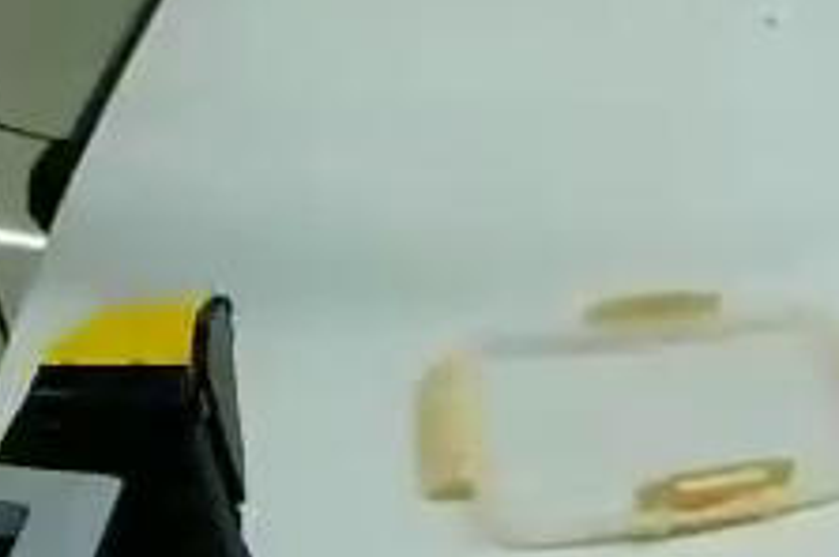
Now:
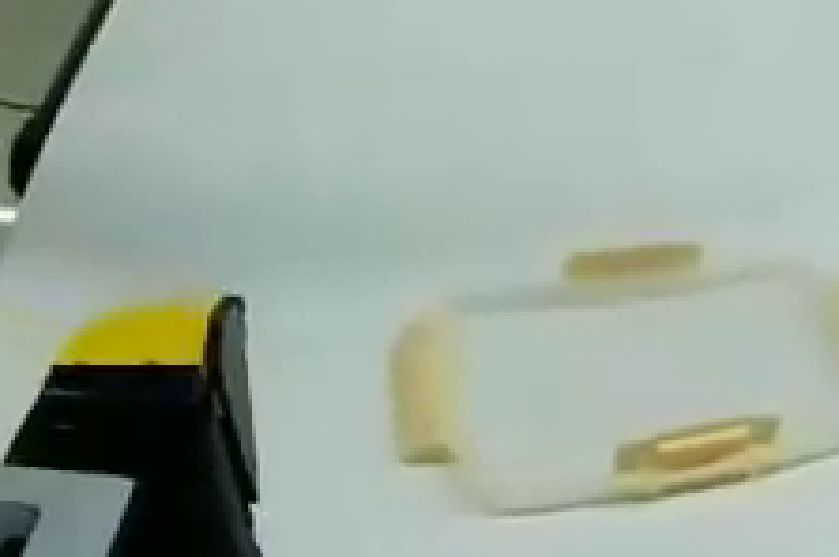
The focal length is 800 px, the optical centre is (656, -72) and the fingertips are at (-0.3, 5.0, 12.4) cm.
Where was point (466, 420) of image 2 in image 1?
[488, 459]
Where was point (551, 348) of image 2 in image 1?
[572, 391]
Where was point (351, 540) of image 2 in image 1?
out of view
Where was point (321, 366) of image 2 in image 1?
[342, 402]
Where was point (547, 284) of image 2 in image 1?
[568, 329]
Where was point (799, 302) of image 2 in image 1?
[815, 350]
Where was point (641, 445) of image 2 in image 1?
[660, 485]
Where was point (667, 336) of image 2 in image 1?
[686, 382]
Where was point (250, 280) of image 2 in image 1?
[269, 312]
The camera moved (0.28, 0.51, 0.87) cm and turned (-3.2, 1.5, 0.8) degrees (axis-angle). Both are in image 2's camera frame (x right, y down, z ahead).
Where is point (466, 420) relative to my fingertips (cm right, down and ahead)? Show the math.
Same point in image 1: (488, 459)
Lens distortion: too large to triangulate
Estimated depth ≈ 25.5 cm
Right of the camera ≈ -7.2 cm
Down from the camera ≈ 18.6 cm
From the fingertips = (right, down, depth) − fingertips = (-7.2, 18.6, 25.5) − (-0.3, 5.0, 12.4) = (-6.9, 13.6, 13.1) cm
Between the fingers? no
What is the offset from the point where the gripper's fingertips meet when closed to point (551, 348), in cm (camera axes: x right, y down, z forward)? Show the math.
Same point in image 1: (572, 391)
Lens distortion: too large to triangulate
Estimated depth ≈ 29.6 cm
Right of the camera ≈ -4.3 cm
Down from the camera ≈ 17.3 cm
From the fingertips = (right, down, depth) − fingertips = (-4.3, 17.3, 29.6) − (-0.3, 5.0, 12.4) = (-4.0, 12.3, 17.2) cm
Between the fingers? no
